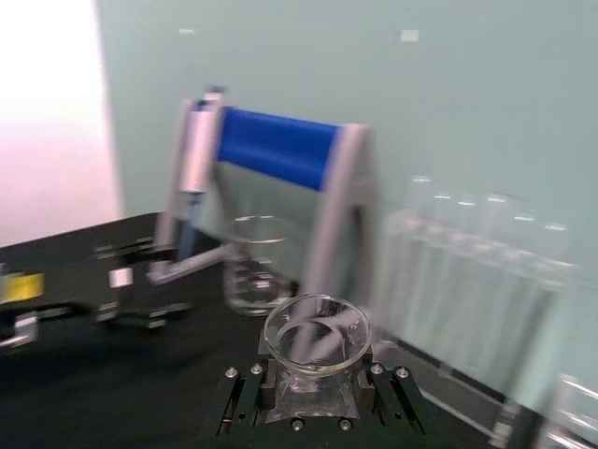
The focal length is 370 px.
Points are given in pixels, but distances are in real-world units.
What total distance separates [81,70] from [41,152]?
8.80 inches

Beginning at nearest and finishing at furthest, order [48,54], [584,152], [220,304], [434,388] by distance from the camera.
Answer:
[584,152] < [434,388] < [220,304] < [48,54]

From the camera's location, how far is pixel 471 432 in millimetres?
358

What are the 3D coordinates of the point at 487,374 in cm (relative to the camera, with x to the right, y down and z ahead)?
(21.6, 17.0, 41.3)

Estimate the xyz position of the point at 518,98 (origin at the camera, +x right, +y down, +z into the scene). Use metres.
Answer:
(0.200, -0.114, 0.330)

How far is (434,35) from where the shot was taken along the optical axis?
0.367 m

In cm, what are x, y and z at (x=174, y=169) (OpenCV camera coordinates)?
(-17.8, -8.0, 53.4)

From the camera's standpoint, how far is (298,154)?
0.399 metres

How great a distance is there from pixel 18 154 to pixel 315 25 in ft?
2.637

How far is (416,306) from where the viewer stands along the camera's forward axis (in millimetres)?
455

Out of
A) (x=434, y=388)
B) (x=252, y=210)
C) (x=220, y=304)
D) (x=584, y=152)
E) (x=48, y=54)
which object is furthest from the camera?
(x=48, y=54)

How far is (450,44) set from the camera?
0.358 m

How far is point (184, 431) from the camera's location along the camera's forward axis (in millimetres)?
341

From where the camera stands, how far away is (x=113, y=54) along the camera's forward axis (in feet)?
2.806

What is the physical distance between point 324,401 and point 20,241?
1076mm

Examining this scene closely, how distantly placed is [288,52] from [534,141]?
1.070 feet

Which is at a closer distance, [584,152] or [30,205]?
[584,152]

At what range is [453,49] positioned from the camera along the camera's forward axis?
0.357 m

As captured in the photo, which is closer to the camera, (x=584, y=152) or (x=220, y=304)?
(x=584, y=152)

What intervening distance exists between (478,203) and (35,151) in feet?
3.225

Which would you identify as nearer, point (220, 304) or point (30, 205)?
point (220, 304)

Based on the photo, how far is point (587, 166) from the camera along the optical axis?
308 millimetres

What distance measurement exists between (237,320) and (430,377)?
0.251 metres
